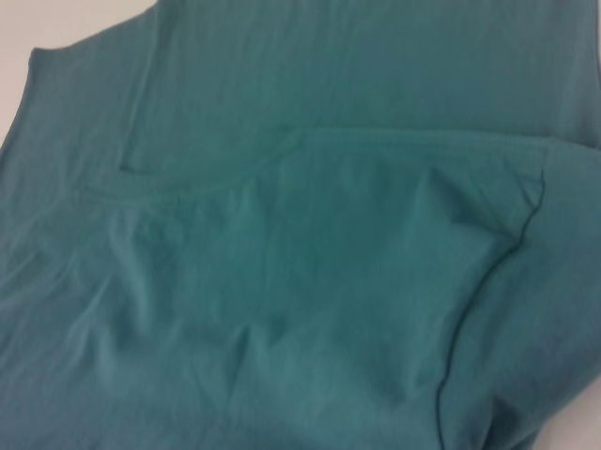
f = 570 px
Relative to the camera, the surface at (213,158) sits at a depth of 40.8 cm.
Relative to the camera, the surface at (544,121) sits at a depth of 29.6 cm.
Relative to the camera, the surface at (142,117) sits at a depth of 48.0 cm.
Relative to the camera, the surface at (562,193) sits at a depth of 27.5 cm.
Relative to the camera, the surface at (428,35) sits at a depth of 35.8 cm.
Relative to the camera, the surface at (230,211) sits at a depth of 37.6 cm.
